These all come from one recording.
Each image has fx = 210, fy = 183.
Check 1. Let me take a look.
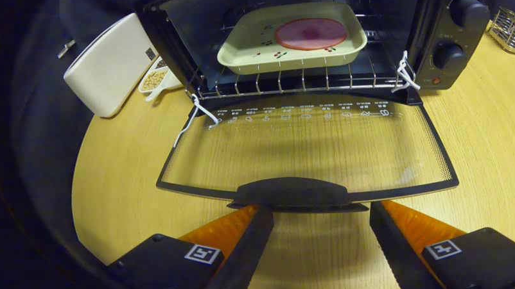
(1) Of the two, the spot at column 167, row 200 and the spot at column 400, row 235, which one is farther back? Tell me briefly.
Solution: The spot at column 167, row 200, it's more distant.
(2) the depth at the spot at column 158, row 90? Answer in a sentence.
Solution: The camera is 342 millimetres from the spot at column 158, row 90.
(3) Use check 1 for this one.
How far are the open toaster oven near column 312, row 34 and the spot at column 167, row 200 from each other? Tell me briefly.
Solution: Around 298 millimetres, point to point.
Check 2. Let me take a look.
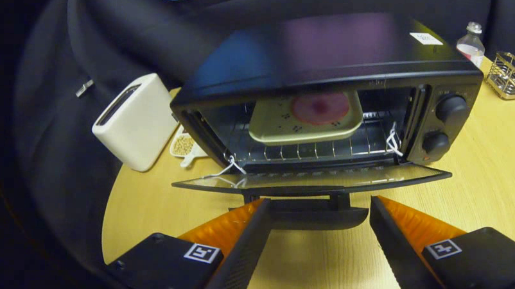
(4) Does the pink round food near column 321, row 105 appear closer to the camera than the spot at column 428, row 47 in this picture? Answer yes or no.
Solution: No.
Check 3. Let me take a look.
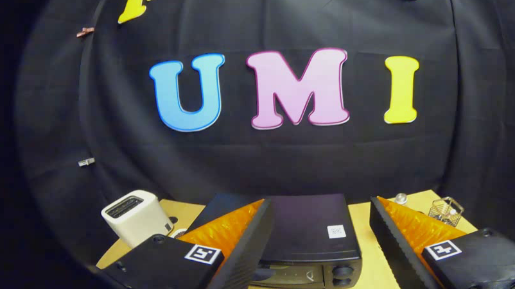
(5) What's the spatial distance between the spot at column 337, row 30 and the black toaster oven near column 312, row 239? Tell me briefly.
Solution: It comes to 777 millimetres.
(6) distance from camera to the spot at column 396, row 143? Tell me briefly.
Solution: It's 731 millimetres away.
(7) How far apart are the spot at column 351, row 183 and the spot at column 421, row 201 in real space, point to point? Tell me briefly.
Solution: About 308 millimetres.
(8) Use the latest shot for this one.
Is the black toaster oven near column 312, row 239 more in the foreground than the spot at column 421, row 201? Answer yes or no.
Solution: Yes.
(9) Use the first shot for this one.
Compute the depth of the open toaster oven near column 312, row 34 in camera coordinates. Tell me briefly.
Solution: Maybe 207 millimetres.
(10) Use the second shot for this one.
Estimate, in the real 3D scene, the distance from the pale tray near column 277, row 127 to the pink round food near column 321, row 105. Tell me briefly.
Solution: It comes to 80 millimetres.
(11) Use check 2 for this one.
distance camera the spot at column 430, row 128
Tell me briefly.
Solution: Its depth is about 175 millimetres.
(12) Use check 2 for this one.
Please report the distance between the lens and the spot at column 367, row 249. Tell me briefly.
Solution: The depth is 216 millimetres.
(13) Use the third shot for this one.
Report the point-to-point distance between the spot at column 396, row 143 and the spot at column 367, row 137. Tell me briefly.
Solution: About 149 millimetres apart.
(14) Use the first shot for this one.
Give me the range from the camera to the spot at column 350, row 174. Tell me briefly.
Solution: Its depth is about 195 millimetres.
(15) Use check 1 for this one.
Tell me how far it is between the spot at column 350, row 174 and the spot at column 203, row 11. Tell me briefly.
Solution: About 298 millimetres, straight-line.
